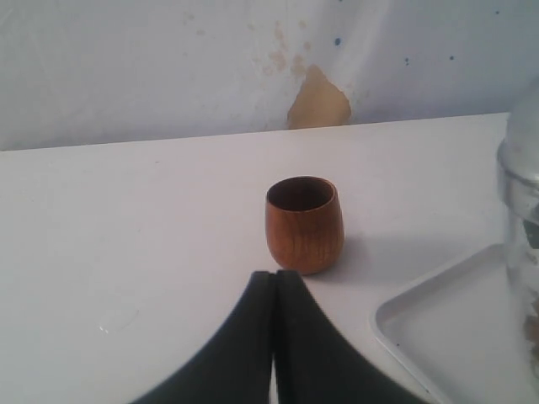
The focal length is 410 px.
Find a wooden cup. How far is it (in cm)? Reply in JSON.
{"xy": [304, 224], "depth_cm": 35.9}
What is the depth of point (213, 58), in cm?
68.5
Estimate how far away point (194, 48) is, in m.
0.68
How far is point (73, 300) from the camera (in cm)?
41.0
